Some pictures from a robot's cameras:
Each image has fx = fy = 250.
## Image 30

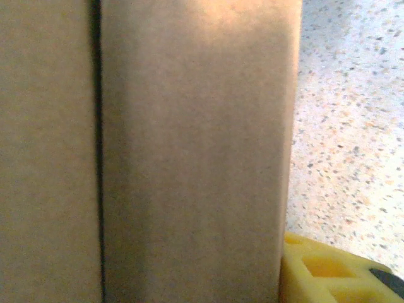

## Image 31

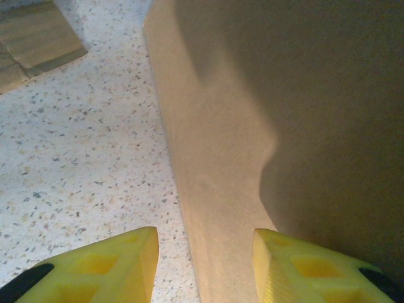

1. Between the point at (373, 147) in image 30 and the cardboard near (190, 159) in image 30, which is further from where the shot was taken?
The point at (373, 147) in image 30.
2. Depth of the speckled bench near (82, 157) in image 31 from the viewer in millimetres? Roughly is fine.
~182 millimetres.
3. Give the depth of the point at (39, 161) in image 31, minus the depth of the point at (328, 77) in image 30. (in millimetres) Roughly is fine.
-35 millimetres.
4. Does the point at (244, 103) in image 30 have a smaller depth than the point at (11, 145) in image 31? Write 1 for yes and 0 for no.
1
